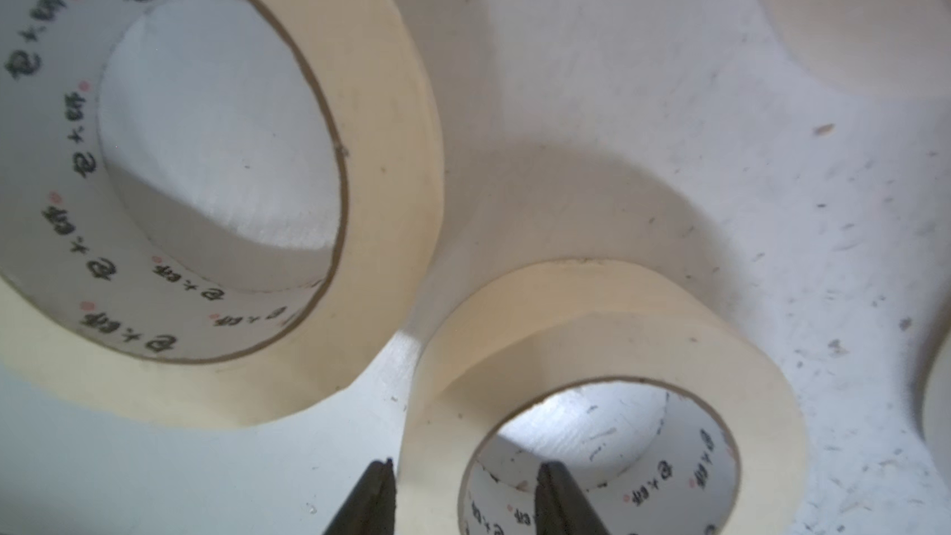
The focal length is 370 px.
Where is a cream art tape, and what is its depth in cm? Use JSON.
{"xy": [576, 338], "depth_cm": 8.7}
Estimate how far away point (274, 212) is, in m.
0.112
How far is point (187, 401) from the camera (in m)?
0.090
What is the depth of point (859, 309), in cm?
12.7
